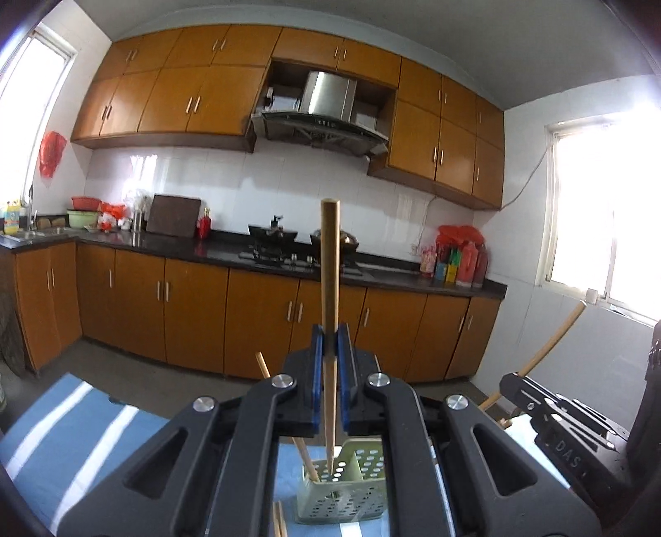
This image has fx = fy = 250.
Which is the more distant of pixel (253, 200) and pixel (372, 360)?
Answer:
pixel (253, 200)
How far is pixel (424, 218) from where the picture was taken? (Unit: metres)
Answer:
about 1.95 meters
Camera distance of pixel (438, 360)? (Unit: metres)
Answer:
about 1.57 meters
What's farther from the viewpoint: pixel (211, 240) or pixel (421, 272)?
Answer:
pixel (421, 272)
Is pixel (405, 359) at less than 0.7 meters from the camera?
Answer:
nope
